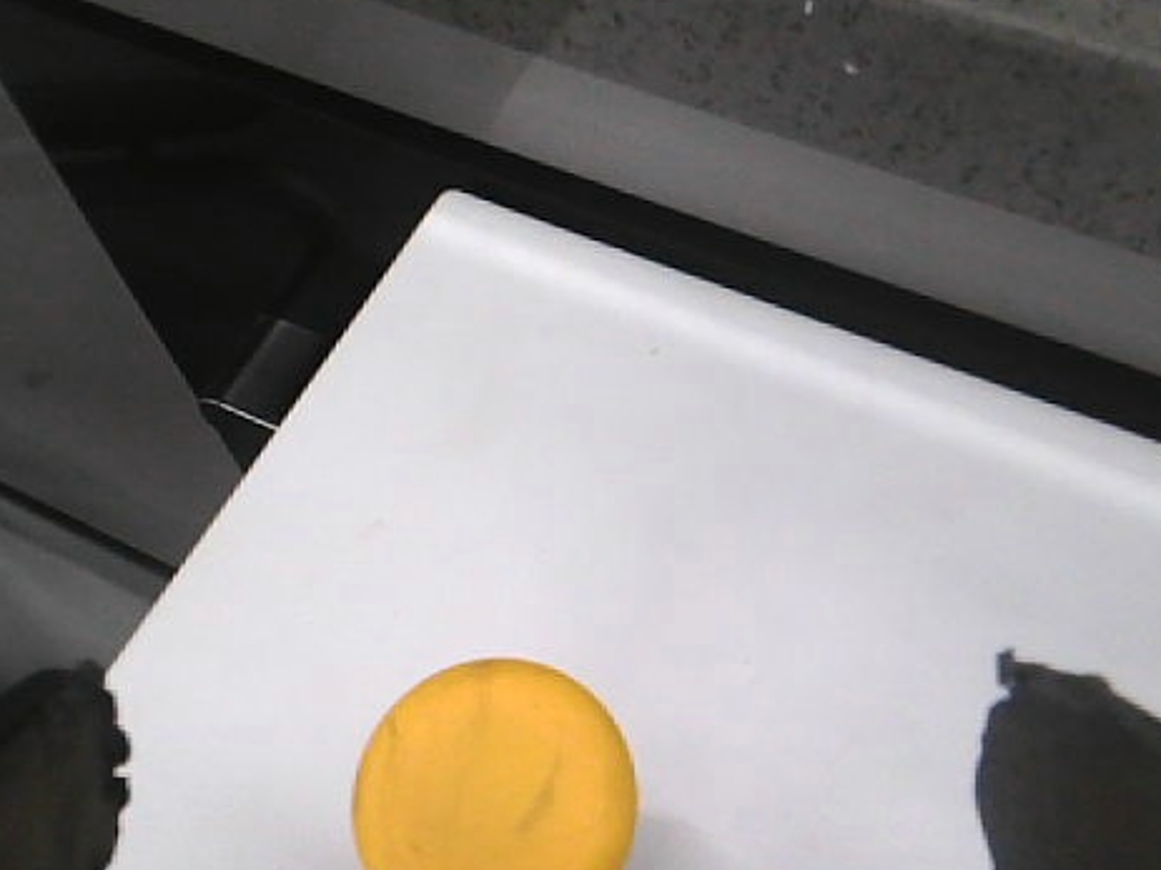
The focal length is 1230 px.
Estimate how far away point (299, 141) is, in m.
0.34
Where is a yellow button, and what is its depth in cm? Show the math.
Location: (495, 793)
Edge pixels: (354, 807), (635, 807)
Size in the image = 635 - 354 = 281 px
Real size ~ 3.7 cm
Depth = focal length * real size / size in the image = 1230 * 3.7 / 281 = 16.2 cm
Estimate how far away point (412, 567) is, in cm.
25.9
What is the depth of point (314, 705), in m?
0.25
